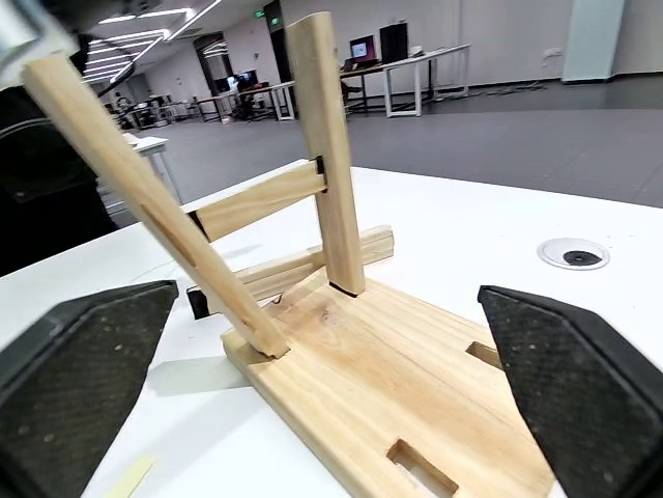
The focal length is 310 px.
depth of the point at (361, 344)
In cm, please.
About 23.4 cm

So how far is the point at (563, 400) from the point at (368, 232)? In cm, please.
About 29.1 cm

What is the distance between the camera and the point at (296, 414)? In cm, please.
About 19.7 cm

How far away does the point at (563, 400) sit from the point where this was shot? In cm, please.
About 6.4 cm

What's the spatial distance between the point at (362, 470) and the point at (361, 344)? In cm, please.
About 8.5 cm

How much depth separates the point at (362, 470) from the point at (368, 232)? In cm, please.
About 18.3 cm

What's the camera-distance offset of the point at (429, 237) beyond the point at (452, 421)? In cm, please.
About 21.0 cm

